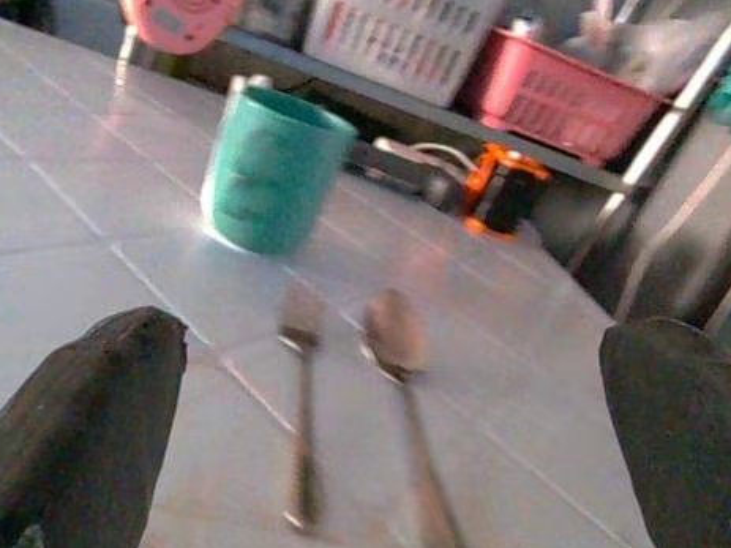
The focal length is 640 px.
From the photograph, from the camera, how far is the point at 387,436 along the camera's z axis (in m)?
0.296

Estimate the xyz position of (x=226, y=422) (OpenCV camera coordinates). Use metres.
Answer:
(-0.057, 0.061, 0.258)

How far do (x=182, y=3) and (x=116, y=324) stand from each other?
2.525 ft

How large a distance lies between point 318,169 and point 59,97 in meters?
0.325

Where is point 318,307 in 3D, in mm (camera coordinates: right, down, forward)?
(-29, 20, 388)

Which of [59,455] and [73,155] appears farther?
[73,155]

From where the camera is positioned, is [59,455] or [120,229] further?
[120,229]

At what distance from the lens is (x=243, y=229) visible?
0.404 meters

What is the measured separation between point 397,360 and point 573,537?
0.394 ft

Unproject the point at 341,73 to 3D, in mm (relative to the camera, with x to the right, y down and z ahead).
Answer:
(-33, -271, 864)

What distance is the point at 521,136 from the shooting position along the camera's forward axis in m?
0.944

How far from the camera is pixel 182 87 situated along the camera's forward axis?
2.628 ft

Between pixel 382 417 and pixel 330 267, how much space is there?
168 mm

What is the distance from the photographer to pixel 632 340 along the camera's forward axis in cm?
9.5

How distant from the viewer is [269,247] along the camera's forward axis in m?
0.416

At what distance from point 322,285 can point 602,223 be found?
0.724 m

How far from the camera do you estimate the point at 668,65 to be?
3.104ft

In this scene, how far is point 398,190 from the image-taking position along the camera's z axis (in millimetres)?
752

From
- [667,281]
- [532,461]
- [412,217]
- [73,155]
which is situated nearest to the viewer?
[532,461]

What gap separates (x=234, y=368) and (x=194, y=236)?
14.2cm

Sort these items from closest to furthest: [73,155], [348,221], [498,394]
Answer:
[498,394] → [73,155] → [348,221]

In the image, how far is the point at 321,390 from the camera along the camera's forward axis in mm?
307

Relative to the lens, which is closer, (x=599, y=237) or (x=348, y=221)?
(x=348, y=221)
